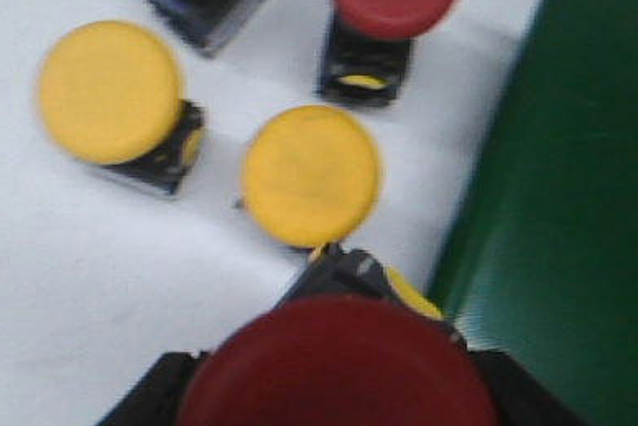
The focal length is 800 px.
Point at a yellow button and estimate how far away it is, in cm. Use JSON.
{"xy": [107, 91], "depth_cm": 21.1}
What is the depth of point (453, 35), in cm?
29.7
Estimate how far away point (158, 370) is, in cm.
11.4
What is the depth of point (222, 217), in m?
0.284
